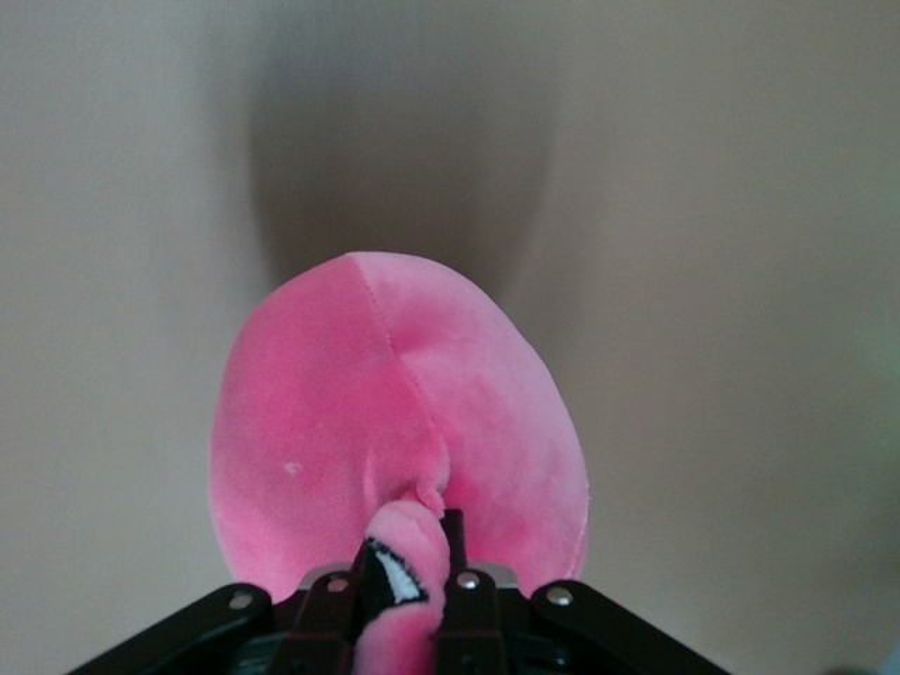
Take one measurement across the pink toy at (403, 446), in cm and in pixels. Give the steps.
Physical span ~ 13.0 cm
Edges: (227, 560), (539, 359)
Span in the image = sqrt((539 - 227)**2 + (560 - 359)**2) = 371 px
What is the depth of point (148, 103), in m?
0.250
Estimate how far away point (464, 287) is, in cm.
19.4
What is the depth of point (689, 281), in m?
0.376
